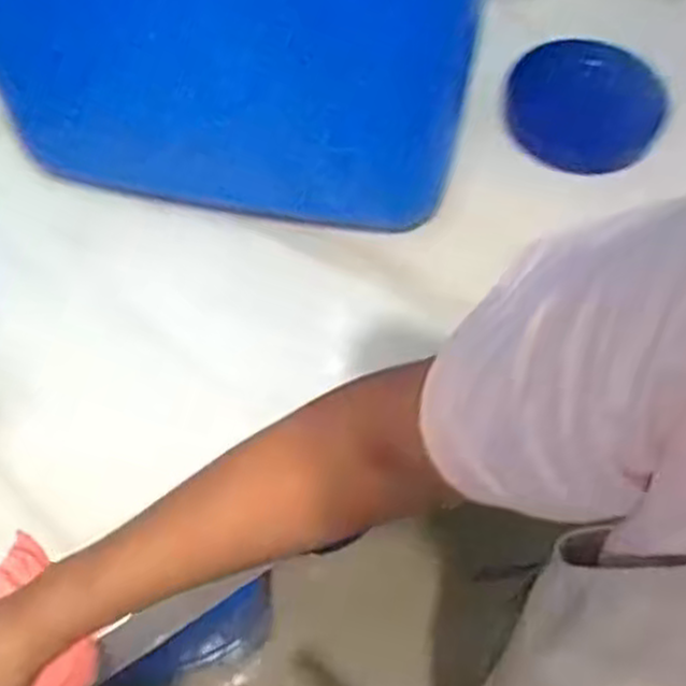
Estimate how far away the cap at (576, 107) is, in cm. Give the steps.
Edges: (503, 107), (669, 107)
True size ~ 12.4 cm
Size in the image = 669 - 503 = 166 px
Focal length ~ 840 px
Depth = focal length * true size / size in the image = 840 * 12.4 / 166 = 62.7 cm
